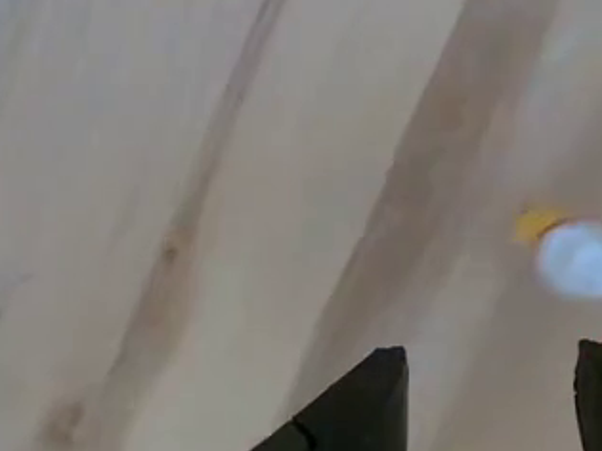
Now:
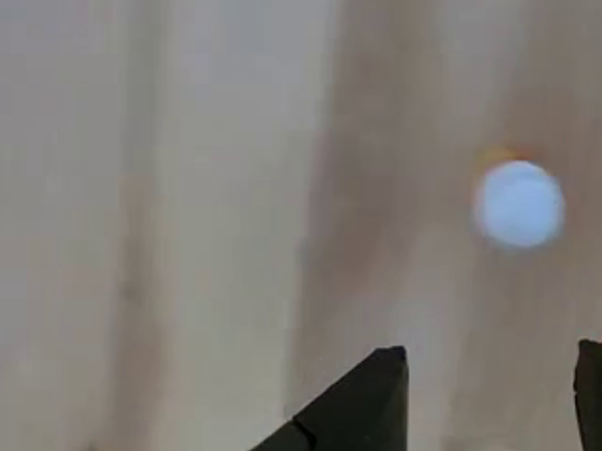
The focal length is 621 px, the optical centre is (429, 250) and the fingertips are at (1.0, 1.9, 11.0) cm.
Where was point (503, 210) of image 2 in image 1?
[575, 269]
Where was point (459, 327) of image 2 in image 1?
[472, 345]
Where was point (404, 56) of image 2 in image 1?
[487, 107]
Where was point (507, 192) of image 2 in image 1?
[579, 253]
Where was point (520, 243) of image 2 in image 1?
[581, 293]
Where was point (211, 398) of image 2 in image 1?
[223, 370]
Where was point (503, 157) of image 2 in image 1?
[568, 216]
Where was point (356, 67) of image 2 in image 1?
[443, 105]
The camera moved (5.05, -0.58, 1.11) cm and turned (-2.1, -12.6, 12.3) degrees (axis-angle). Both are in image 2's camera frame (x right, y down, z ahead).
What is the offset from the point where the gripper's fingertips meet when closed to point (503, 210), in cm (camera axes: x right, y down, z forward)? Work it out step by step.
In image 1: (575, 269)
Lens distortion: small
Without the rotation = (575, 269) rotated by (2.1, 12.6, -12.3) degrees = (727, 197)
Disparity in x = 727 − 503 = 224 px
Pixels from centre = 727 − 429 = 298 px
Depth = (focal length × move right − pixels from centre × move ahead) ÷ disparity = (621 × 5.05 − 298 × 1.11) ÷ 224 = (3136.05 − 330.78) ÷ 224 = 2805.27 ÷ 224 = 12.5 cm
Right of the camera = (x − centre x) × depth ÷ focal length = (503 − 429) × 12.5 ÷ 621 = 1.5 cm
Down from the camera = (y − centre y) × depth ÷ focal length = (210 − 250) × 12.5 ÷ 621 = -0.8 cm
From the fingertips = (right, down, depth) − fingertips = (1.5, -0.8, 12.5) − (1.0, 1.9, 11.0) = (0.5, -2.7, 1.5) cm
Is that point where the fingertips would close? no
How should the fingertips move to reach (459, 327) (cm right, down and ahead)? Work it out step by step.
In image 1: (472, 345)
Lens distortion: small
Without the rotation = (472, 345) rotated by (2.1, 12.6, -12.3) degrees = (630, 299)
Disparity in x = 630 − 459 = 171 px
Pixels from centre = 630 − 429 = 201 px
Depth = (focal length × move right − pixels from centre × move ahead) ÷ disparity = (621 × 5.05 − 201 × 1.11) ÷ 171 = (3136.05 − 223.11) ÷ 171 = 2912.94 ÷ 171 = 17.0 cm
Right of the camera = (x − centre x) × depth ÷ focal length = (459 − 429) × 17.0 ÷ 621 = 0.8 cm
Down from the camera = (y − centre y) × depth ÷ focal length = (327 − 250) × 17.0 ÷ 621 = 2.1 cm
From the fingertips = (right, down, depth) − fingertips = (0.8, 2.1, 17.0) − (1.0, 1.9, 11.0) = (-0.2, 0.2, 6.0) cm
Is that point where the fingertips would close? no
